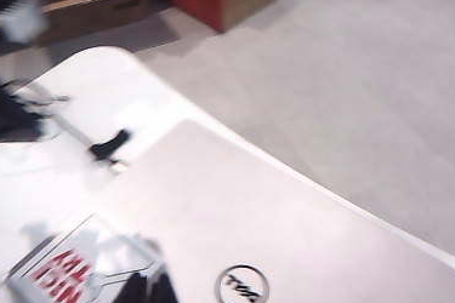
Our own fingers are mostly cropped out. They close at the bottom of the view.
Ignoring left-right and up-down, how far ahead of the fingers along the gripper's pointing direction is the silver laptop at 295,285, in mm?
223 mm

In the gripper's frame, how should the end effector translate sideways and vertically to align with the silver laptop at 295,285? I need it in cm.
7.5 cm right and 27.7 cm down

